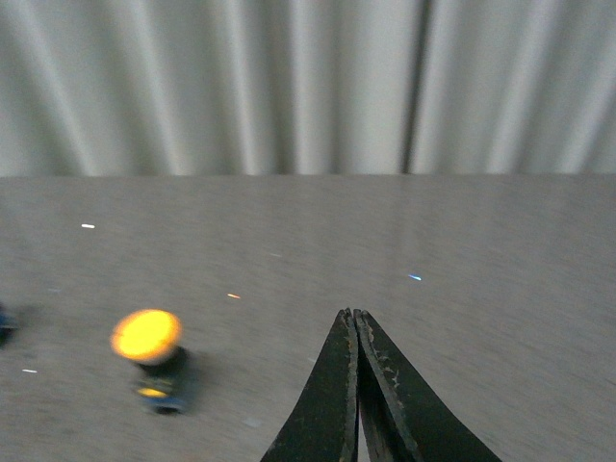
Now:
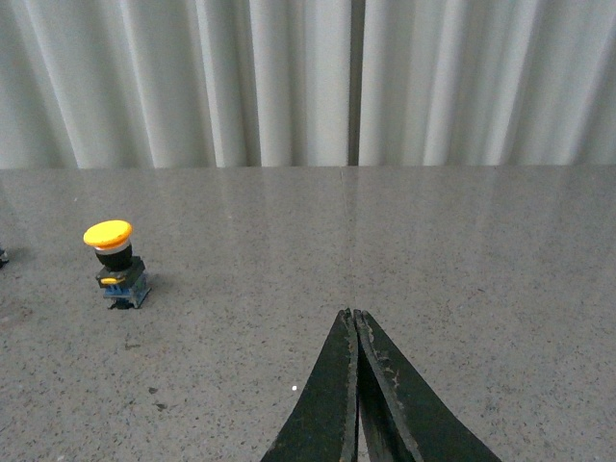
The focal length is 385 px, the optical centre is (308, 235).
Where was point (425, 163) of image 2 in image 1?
[492, 169]
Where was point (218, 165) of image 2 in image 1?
[249, 171]
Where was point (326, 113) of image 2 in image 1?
[379, 112]
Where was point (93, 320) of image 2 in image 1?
[133, 434]
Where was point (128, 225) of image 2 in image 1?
[170, 321]
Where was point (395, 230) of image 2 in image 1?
[480, 278]
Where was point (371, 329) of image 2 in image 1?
on the gripper
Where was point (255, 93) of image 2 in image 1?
[294, 89]
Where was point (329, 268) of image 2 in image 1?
[414, 343]
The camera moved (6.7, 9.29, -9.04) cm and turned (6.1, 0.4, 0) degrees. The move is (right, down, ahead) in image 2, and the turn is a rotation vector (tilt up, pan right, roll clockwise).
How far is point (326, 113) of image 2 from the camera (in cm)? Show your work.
Same point in image 1: (379, 112)
Lens distortion: small
With the camera's turn undone = (379, 112) rotated by (-6.1, -0.4, 0) degrees = (374, 156)
Parallax in x = 374 − 326 = 48 px
Pixels from centre = 374 − 308 = 66 px
Depth = (focal length × move right − pixels from centre × move ahead) ÷ parallax = (385 × 6.7 − 66 × (-9.04)) ÷ 48 = (2579.5 − (-596.64)) ÷ 48 = 3176.14 ÷ 48 = 66.2 cm
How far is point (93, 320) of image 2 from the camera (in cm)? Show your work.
Same point in image 1: (133, 434)
Lens distortion: small
With the camera's turn undone = (133, 434) rotated by (-6.1, -0.4, 0) degrees = (118, 490)
Parallax in y = 490 − 320 = 170 px
Pixels from centre = 490 − 235 = 255 px
Depth = (focal length × move down − pixels from centre × move ahead) ÷ parallax = (385 × 9.29 − 255 × (-9.04)) ÷ 170 = (3576.65 − (-2305.2)) ÷ 170 = 5881.85 ÷ 170 = 34.6 cm
